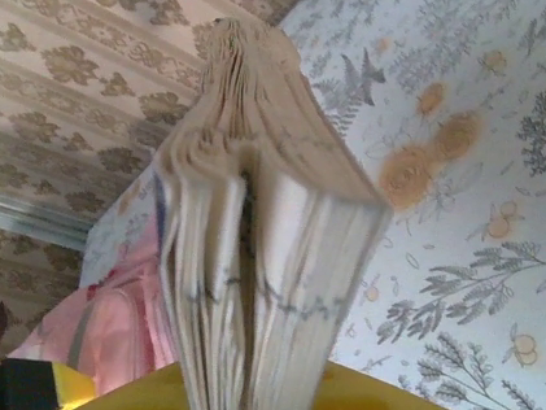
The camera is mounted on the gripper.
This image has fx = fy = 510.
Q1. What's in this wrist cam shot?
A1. A thick, worn book seen from its page edges, above a pale floral-patterned surface, with a pink bag at the left and brown patterned wallpaper or fabric behind.

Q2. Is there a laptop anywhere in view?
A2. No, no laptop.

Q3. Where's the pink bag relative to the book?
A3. It's next to the book, on its left.

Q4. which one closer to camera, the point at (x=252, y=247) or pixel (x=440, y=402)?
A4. the point at (x=252, y=247)

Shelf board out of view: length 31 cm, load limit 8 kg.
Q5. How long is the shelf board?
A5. 31 cm

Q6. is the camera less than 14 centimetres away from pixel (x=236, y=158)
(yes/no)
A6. yes

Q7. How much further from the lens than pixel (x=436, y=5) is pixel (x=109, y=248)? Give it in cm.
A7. 40 centimetres

